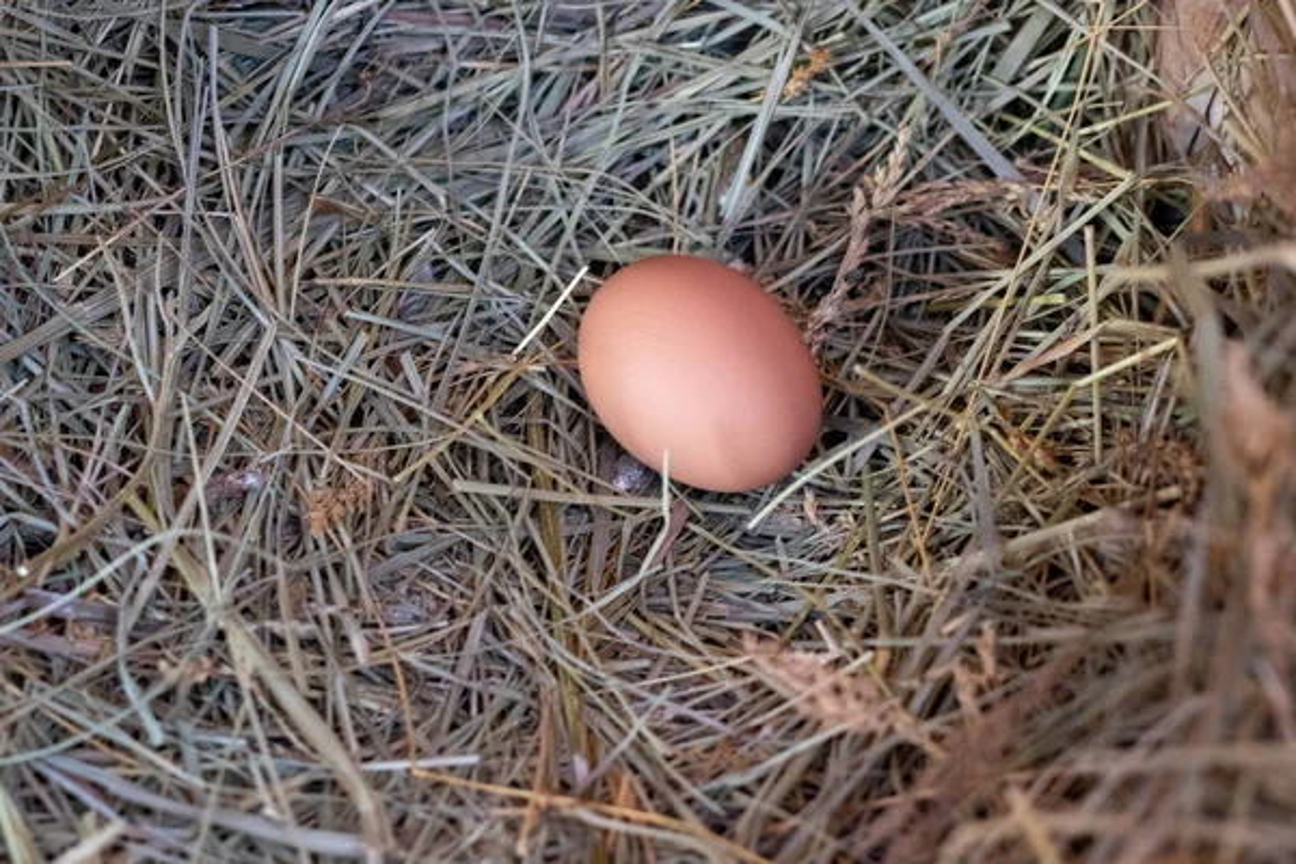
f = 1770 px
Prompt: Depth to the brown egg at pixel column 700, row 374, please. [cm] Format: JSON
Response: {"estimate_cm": 35.7}

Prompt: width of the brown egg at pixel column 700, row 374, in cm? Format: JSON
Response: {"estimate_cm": 4.3}

